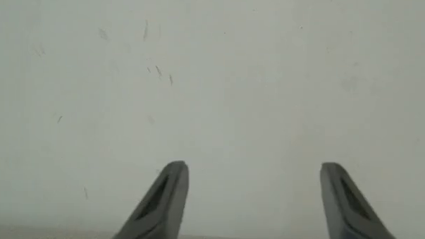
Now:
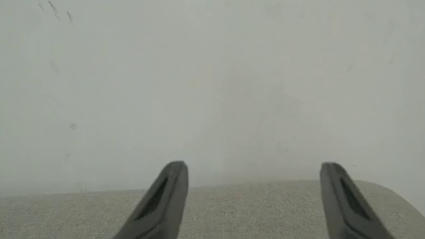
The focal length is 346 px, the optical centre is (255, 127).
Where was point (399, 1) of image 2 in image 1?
out of view
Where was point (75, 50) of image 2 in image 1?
[170, 107]
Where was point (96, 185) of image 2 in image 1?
hidden
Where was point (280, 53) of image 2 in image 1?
[352, 122]
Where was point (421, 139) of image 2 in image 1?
out of view
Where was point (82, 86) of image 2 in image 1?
[171, 138]
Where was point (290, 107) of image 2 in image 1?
[357, 172]
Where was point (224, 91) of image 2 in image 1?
[296, 152]
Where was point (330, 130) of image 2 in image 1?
[395, 197]
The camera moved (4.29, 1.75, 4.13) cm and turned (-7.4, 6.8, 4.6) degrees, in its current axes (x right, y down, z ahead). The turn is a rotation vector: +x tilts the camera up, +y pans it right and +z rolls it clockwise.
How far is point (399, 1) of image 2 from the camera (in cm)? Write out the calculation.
In image 1: out of view, so can't triangulate
Estimated depth ≈ 46.2 cm
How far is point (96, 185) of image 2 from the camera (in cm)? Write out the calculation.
In image 1: hidden, so can't triangulate
Estimated depth ≈ 51.5 cm
